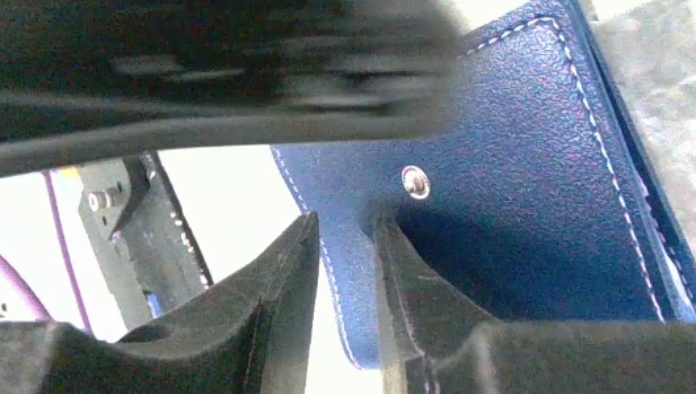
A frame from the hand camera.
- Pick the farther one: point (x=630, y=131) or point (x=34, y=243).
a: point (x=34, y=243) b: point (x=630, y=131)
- a
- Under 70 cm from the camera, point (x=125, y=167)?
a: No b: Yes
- b
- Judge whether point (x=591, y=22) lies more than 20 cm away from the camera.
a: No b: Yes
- a
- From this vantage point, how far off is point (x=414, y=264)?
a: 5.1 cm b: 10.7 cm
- b
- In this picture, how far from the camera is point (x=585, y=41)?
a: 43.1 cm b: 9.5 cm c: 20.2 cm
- b
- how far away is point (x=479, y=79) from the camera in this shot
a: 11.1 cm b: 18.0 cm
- a
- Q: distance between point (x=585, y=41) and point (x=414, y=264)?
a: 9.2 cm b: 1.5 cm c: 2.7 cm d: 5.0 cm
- d
